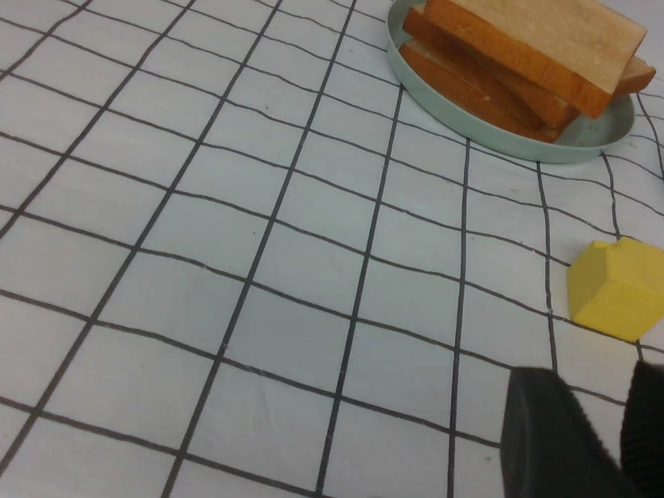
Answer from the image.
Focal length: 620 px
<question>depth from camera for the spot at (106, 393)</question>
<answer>20 centimetres</answer>
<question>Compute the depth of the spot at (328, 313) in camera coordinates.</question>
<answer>25 centimetres</answer>
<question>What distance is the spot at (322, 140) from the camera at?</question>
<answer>34 centimetres</answer>
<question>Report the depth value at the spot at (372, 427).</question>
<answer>22 centimetres</answer>
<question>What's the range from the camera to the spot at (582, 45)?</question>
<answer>35 centimetres</answer>
